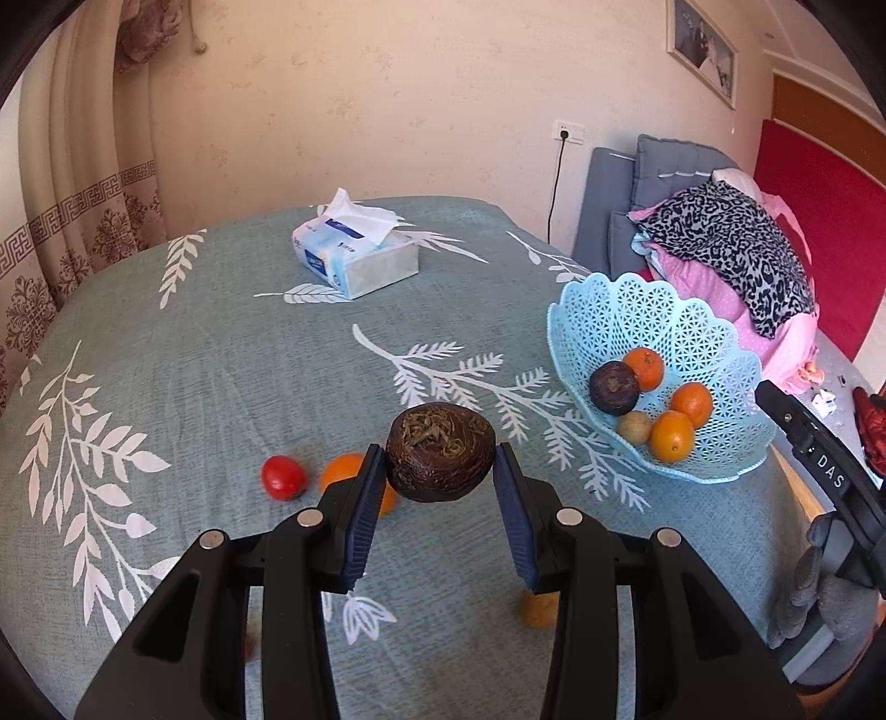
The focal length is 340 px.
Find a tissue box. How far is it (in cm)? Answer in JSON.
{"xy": [358, 266], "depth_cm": 30.9}
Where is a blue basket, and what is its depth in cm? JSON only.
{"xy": [601, 318], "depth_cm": 29.5}
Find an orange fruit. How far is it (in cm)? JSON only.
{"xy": [693, 401], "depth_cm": 20.1}
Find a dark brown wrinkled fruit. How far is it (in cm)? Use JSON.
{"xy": [441, 446], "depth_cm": 11.4}
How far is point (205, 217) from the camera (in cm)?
82.8
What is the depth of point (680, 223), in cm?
110.5
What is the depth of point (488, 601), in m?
0.145
